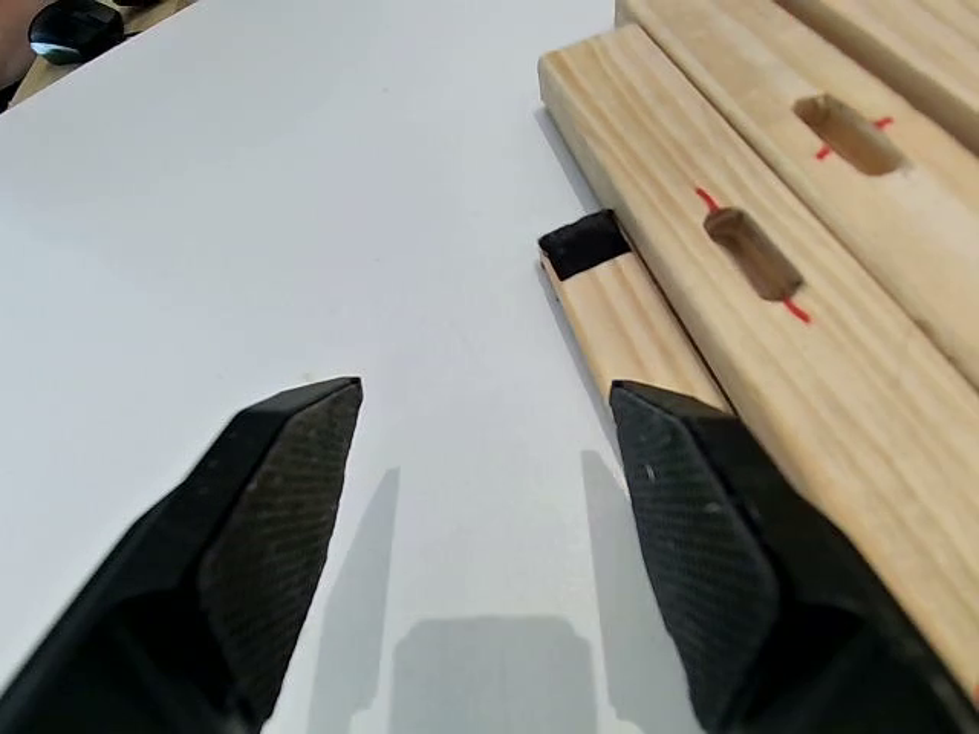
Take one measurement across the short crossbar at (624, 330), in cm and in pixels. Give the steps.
Physical size ≈ 2.6 cm
Edges: (583, 357), (668, 304)
Apparent size = √((668 - 583)² + (357 - 304)²) = 100 px
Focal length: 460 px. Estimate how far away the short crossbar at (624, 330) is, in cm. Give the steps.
Depth = focal length × physical size / apparent size = 460 × 2.6 / 100 = 12.0 cm
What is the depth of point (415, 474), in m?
0.138
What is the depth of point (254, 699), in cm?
6.2
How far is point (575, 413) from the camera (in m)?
0.132
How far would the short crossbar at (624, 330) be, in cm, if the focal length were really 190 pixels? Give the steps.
Depth = focal length × physical size / apparent size = 190 × 2.6 / 100 = 4.9 cm
